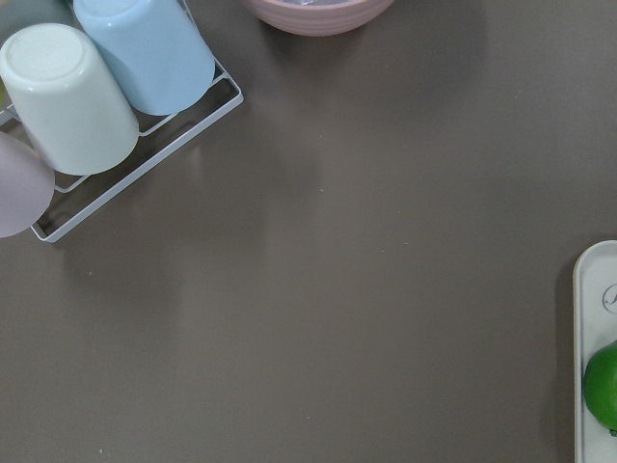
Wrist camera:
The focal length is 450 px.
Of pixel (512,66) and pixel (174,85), pixel (512,66) is lower.
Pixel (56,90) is 153 millimeters above the tabletop.
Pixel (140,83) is 114 millimeters above the tabletop.
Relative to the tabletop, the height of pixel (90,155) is 104 millimeters.
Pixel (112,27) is 155 millimeters above the tabletop.
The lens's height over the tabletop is 401 millimeters.
